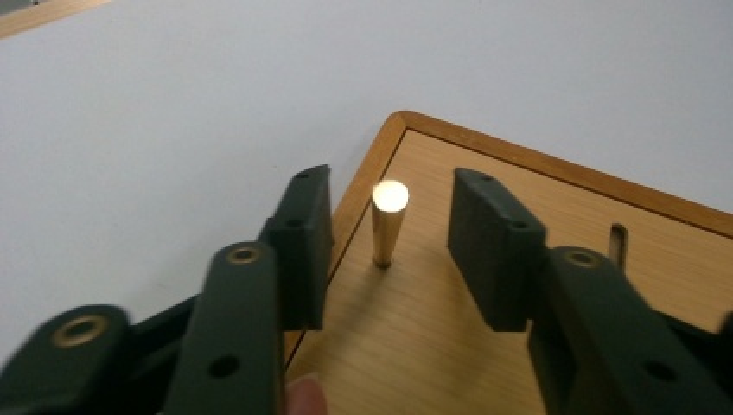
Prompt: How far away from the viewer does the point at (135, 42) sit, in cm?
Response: 19.0

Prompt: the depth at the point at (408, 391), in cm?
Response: 11.1

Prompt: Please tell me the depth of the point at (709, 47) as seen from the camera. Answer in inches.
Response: 7.8

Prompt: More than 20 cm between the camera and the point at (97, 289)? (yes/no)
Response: no

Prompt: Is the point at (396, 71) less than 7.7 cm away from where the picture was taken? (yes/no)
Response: no

